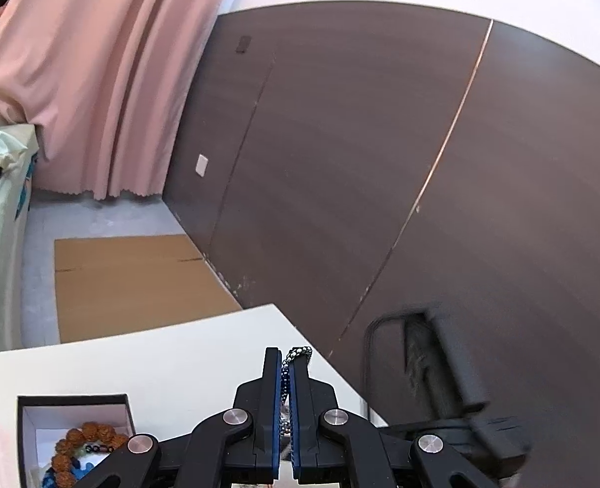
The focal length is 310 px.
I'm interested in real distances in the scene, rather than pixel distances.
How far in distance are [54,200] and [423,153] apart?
5.759 feet

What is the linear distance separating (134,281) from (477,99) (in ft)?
4.083

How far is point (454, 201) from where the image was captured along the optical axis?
620mm

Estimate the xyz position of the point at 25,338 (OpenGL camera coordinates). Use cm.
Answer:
(-81.9, -25.4, -60.1)

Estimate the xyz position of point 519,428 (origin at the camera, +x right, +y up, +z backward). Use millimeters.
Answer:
(127, -98, -115)

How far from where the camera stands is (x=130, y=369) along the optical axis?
0.284 metres

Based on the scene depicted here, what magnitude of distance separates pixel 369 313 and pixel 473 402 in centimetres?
65.1

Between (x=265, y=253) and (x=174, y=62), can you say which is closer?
(x=265, y=253)

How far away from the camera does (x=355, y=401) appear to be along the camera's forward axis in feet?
1.199

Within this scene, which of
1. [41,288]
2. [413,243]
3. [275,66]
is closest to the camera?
[413,243]

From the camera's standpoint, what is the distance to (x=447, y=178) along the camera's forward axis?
63.0cm

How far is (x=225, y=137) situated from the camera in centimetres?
125.0

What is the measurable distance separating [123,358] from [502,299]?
68.3 cm

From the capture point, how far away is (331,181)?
862 mm

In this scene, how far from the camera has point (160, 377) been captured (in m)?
0.294

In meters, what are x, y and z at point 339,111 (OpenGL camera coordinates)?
(0.118, 0.392, -0.836)

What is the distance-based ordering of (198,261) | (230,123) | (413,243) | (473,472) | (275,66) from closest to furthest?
1. (473,472)
2. (413,243)
3. (275,66)
4. (230,123)
5. (198,261)

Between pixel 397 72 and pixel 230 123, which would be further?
pixel 230 123

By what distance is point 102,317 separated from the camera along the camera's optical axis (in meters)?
0.834

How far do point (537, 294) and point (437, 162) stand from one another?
36.5 cm

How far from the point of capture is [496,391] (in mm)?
524

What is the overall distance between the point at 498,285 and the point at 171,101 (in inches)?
64.12

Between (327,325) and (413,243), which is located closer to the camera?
(413,243)
